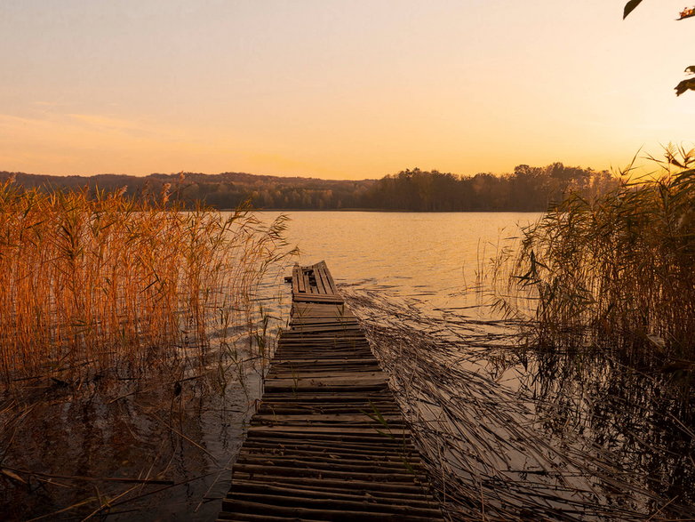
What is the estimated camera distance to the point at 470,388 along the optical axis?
17.9ft

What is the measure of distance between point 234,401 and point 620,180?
21.0 ft

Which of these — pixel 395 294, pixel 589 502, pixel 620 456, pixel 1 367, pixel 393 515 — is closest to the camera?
pixel 393 515

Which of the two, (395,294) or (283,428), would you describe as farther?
(395,294)

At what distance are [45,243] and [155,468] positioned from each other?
12.6 feet

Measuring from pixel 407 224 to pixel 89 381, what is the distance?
35.6m

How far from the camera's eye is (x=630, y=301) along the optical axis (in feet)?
20.2

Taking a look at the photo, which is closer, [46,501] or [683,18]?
[683,18]

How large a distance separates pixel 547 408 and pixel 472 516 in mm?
2837

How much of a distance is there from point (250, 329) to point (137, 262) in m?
2.12

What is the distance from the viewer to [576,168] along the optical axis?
48.3m

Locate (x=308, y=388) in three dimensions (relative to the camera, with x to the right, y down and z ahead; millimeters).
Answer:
(-376, 1237, 4410)

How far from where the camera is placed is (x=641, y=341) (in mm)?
6125

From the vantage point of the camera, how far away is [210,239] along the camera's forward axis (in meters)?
7.70

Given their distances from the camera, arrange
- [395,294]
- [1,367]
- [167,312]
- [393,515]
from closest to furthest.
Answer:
[393,515]
[1,367]
[167,312]
[395,294]

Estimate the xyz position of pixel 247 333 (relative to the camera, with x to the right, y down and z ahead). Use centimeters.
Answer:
(-178, 130, 809)

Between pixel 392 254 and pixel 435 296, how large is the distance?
8954 mm

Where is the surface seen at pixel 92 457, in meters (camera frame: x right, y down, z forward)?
(-2.23, 1.72, 3.97)

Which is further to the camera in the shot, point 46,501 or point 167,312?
point 167,312

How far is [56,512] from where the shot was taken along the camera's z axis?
10.6 feet

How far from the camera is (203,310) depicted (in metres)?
7.30

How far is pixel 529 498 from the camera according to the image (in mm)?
3365

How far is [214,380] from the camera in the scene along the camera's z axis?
5844mm
